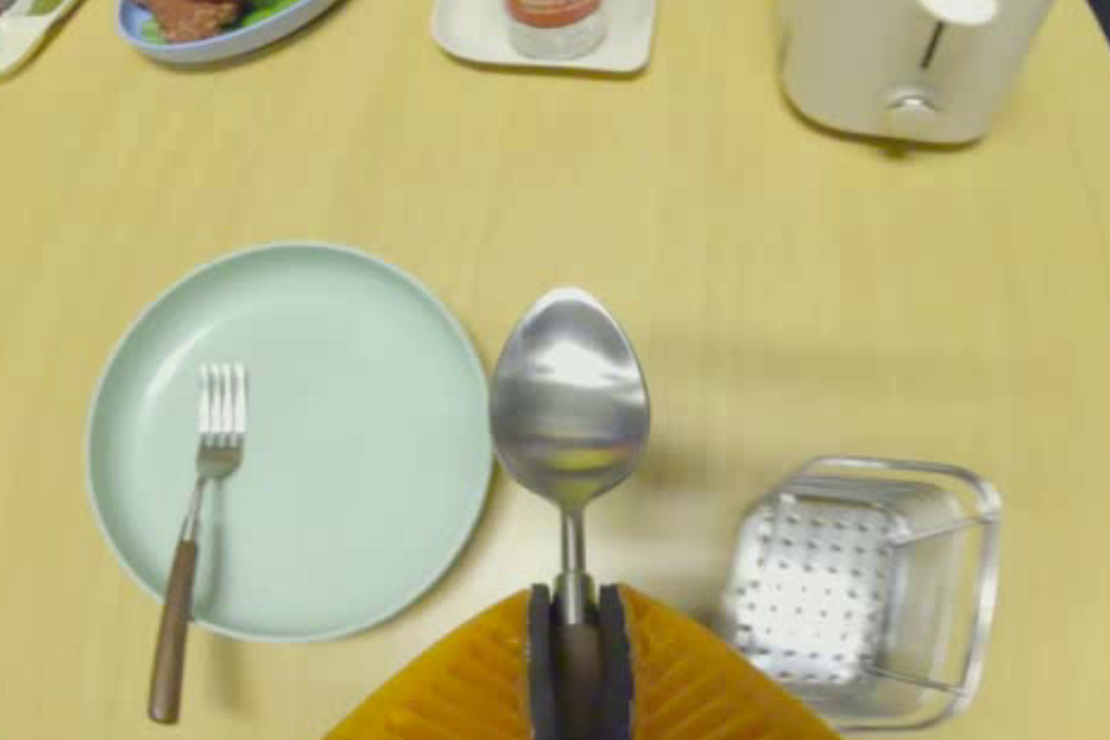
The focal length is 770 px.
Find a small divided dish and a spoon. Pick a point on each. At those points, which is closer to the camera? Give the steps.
Small divided dish: at (10, 15), depth ≈ 49.7 cm
Spoon: at (570, 406), depth ≈ 15.8 cm
Comparison: 15.8 < 49.7
Answer: spoon
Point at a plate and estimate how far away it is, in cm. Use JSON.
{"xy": [340, 337], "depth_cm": 35.1}
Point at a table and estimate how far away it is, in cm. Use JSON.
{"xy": [719, 219], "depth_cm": 38.8}
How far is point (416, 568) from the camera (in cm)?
29.0
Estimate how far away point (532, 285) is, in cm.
37.1
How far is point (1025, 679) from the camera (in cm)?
25.5
